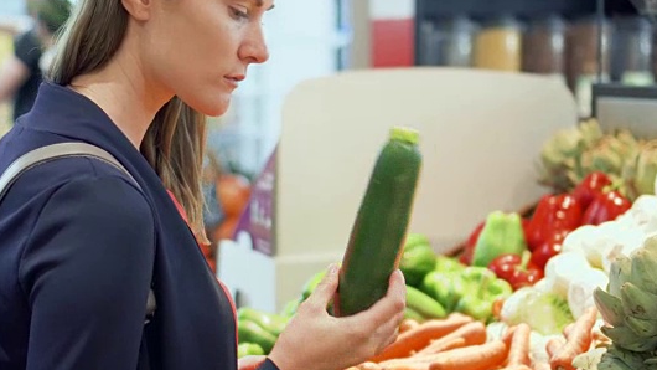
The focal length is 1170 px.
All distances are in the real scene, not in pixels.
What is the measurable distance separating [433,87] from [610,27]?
232cm

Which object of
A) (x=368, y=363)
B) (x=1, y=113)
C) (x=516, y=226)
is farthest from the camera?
(x=1, y=113)

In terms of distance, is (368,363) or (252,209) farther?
(252,209)

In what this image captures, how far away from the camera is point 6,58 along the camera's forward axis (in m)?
5.91

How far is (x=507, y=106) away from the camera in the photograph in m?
3.65

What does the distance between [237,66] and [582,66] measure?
4.53 metres

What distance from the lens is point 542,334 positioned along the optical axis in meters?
2.50

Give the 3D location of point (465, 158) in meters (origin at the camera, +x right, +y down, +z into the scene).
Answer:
(0.42, -0.08, 3.62)

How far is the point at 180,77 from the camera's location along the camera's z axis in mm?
1473

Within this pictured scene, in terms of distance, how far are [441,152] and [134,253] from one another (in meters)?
2.38

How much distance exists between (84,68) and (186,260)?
29 cm

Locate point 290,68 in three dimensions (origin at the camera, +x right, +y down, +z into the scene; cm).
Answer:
(-24, -72, 733)

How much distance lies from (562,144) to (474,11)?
2.55 m

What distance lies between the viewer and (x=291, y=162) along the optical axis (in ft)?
11.4

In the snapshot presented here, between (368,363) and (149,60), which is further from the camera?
(368,363)

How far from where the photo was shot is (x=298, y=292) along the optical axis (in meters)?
3.44

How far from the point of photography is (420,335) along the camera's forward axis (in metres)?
2.53

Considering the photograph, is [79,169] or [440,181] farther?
[440,181]

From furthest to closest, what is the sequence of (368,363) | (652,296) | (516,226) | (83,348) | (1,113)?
(1,113) → (516,226) → (368,363) → (652,296) → (83,348)

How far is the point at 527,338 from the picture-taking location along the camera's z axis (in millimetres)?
2385

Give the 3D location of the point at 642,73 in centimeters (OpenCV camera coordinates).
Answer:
(144, -51, 541)

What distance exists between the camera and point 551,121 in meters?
3.69

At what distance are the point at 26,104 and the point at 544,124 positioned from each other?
282cm
